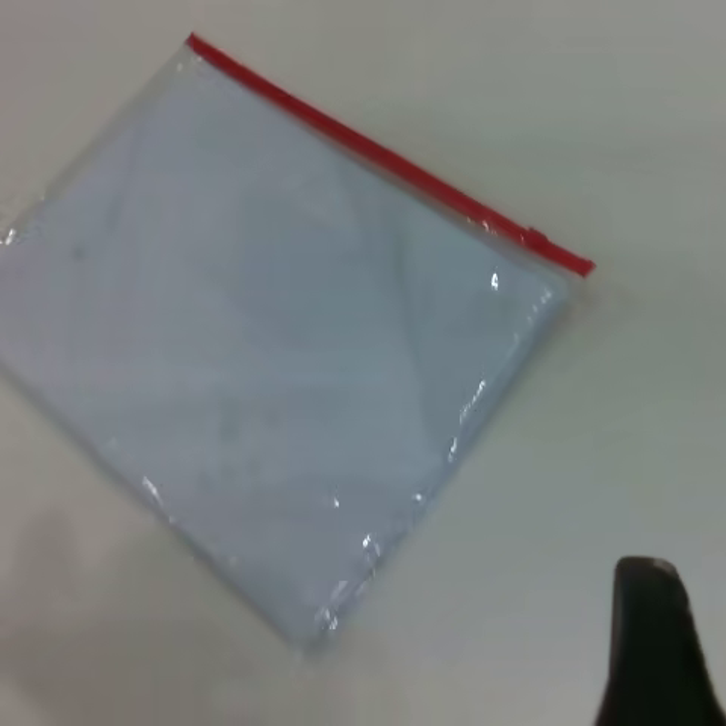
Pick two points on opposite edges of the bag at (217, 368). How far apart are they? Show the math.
Real span ≈ 23.7 cm
Edges: (131, 491), (377, 142)
Apparent span = √((377 - 131)² + (491 - 142)²) = 427 px
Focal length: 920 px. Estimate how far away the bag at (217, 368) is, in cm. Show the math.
Distance = focal length · real span / apparent span = 920 · 23.7 / 427 = 51.1 cm
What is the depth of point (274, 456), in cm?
47.8
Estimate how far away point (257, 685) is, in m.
0.43
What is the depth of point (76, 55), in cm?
60.8
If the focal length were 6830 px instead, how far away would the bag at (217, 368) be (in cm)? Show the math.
Distance = focal length · real span / apparent span = 6830 · 23.7 / 427 = 379.1 cm
